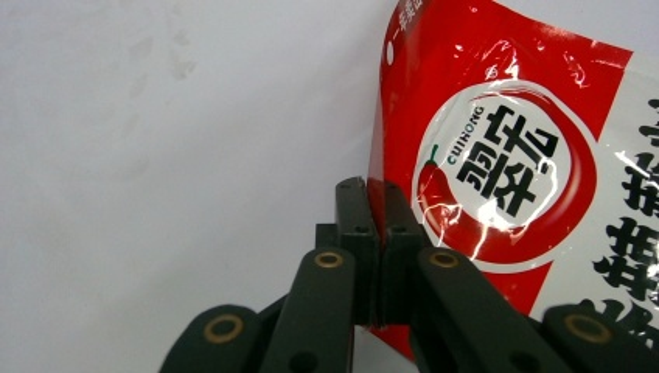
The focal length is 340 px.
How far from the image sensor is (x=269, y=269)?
0.12 m

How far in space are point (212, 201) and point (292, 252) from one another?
1.55 inches

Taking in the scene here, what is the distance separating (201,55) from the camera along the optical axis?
16.8cm

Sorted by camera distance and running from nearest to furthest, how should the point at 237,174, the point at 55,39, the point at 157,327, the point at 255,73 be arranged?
1. the point at 157,327
2. the point at 237,174
3. the point at 255,73
4. the point at 55,39

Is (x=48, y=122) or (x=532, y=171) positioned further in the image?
(x=48, y=122)

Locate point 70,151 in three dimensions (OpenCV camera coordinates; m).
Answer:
(-0.115, -0.016, 0.149)

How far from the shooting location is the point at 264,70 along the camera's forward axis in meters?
0.16

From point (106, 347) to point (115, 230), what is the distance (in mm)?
42

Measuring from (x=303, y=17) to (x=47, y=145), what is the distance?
0.14 m

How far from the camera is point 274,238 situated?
12.5 cm

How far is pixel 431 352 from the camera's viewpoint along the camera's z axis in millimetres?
68

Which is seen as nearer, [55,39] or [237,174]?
[237,174]

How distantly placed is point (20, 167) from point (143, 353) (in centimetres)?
10.4

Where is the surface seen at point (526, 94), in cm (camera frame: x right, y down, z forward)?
(8.3, -3.9, 14.1)

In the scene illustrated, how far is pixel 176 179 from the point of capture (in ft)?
0.46

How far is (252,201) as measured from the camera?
0.434 ft

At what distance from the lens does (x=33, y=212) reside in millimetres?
138
